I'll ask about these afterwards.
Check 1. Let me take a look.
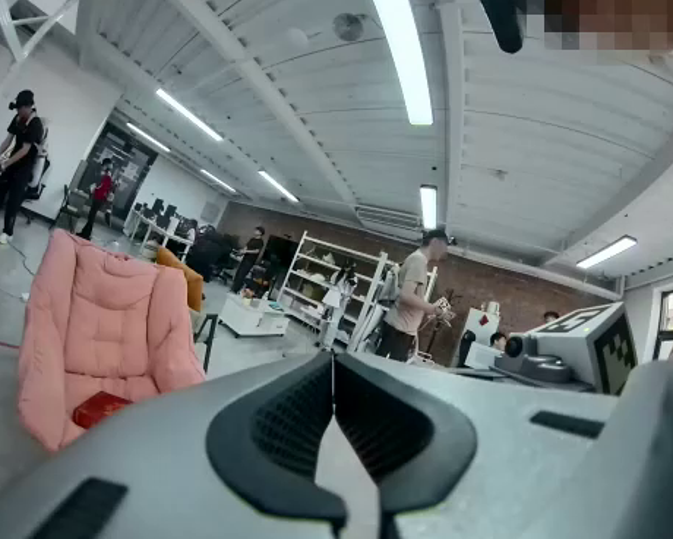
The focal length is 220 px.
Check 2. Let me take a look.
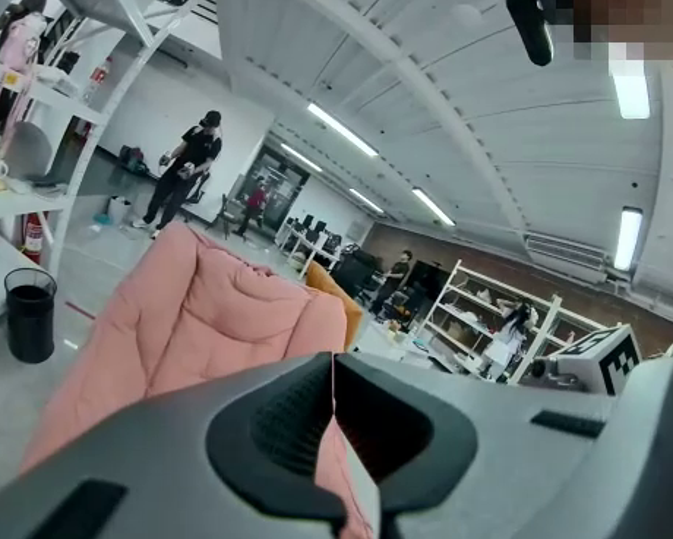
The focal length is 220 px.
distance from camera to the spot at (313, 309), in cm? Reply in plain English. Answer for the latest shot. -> Its depth is about 74 centimeters.
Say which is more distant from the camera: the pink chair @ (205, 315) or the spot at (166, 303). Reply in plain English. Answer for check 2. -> The pink chair @ (205, 315) is the more distant one.
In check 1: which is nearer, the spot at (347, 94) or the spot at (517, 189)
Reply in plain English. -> That would be the spot at (347, 94).
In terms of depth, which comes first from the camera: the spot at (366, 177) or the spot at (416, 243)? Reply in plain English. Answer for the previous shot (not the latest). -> The spot at (366, 177) is the nearer one.
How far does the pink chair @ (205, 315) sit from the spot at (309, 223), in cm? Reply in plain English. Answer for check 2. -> approx 421 centimeters
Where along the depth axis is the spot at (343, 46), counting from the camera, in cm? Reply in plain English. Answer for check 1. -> 132 centimeters from the camera.
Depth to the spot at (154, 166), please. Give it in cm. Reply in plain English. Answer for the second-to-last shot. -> 430 centimeters from the camera.
